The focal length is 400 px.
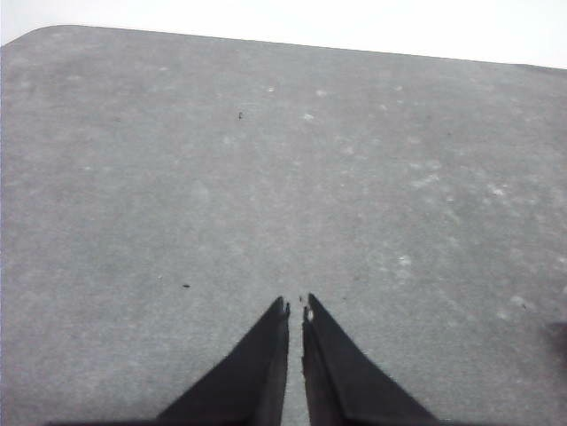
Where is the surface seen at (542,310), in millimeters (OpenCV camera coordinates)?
(165, 65, 269)

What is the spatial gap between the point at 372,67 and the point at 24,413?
0.60m

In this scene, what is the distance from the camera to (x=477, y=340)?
9.65 inches

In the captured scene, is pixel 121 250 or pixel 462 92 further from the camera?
pixel 462 92

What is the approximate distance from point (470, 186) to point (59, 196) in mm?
356

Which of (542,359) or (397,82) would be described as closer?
(542,359)

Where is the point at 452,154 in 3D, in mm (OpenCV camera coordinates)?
(167, -61, 429)

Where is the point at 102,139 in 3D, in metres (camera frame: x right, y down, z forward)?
(-0.184, -0.069, 0.387)

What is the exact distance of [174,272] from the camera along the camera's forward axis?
0.873ft

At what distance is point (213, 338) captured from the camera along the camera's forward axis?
0.23 m

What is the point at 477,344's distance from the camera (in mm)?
243

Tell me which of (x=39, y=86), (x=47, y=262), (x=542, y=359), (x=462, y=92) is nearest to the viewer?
(x=542, y=359)

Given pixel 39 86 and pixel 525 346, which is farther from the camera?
pixel 39 86

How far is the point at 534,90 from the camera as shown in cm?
61.3

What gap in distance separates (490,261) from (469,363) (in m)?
0.10

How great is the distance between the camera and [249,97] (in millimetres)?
499

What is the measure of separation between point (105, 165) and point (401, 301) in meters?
0.27

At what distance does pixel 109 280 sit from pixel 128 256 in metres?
0.02

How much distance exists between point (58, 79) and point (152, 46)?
0.17 meters

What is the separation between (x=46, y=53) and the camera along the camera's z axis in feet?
1.80

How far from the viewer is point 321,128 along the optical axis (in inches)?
17.80

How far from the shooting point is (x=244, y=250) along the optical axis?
28.7 cm

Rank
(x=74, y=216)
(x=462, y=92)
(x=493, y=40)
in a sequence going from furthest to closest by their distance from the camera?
1. (x=493, y=40)
2. (x=462, y=92)
3. (x=74, y=216)
